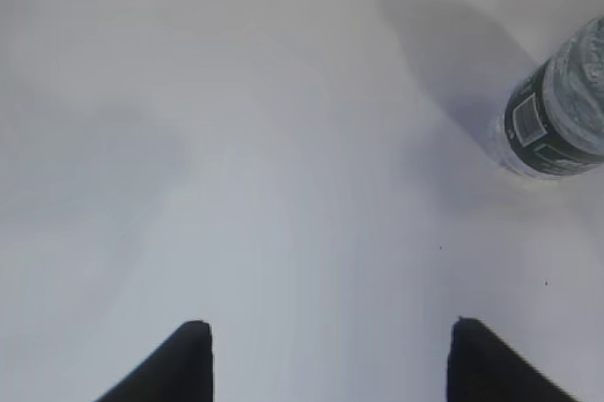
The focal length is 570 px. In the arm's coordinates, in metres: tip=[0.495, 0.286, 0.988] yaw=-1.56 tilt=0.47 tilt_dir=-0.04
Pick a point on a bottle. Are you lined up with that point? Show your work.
Bottle: at (603, 101)
Spot straight below the gripper: (314, 304)
Offset right in the image ≈ 0.114 m
Offset up in the image ≈ 0.089 m
Image right, in the arm's axes = (cos(yaw), sin(yaw)) = (cos(-1.56), sin(-1.56)) = (0.011, -1.000)
Image up, in the arm's axes = (-sin(yaw), cos(yaw)) = (1.000, 0.011)
Move = offset right * image right + offset up * image up = 0.114 * (0.011, -1.000) + 0.089 * (1.000, 0.011) = (0.090, -0.113) m
Goal = tip + move = (0.495, 0.286) + (0.090, -0.113) = (0.585, 0.173) m
Length of the move = sqrt(0.090^2 + (-0.113)^2) = 0.144 m
Lined up (within 0.02 m)? 0.144 >= 0.02, so no
